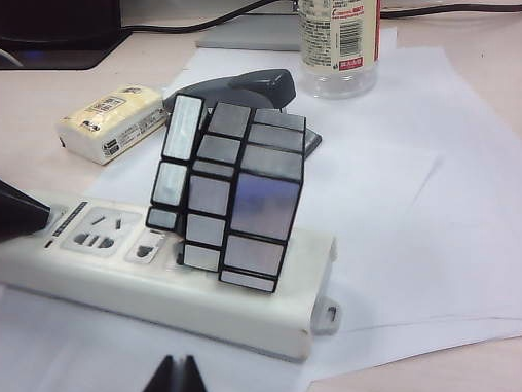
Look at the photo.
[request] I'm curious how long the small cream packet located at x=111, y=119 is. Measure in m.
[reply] 0.089 meters
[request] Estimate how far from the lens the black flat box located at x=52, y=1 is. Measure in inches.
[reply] 24.5 inches
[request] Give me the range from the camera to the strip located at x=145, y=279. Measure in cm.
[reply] 22.4 centimeters
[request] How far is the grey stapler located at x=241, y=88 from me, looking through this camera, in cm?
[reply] 33.4 centimeters
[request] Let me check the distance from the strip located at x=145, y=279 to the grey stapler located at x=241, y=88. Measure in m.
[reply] 0.166 meters
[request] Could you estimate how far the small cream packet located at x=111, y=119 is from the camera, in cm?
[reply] 37.2 centimeters
